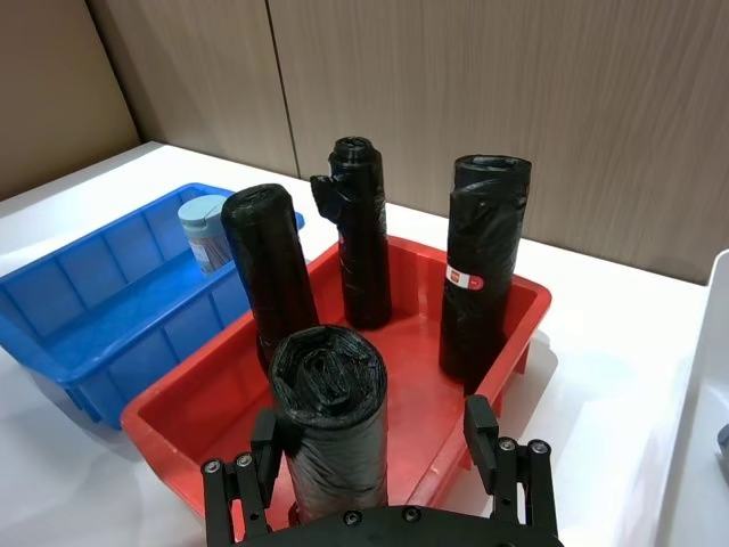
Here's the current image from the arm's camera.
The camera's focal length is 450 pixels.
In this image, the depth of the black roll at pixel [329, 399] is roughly 6.0 inches.
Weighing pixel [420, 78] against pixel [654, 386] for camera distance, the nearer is pixel [654, 386].
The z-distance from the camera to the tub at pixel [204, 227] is 16.5 inches.
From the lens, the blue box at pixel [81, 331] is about 16.7 inches away.
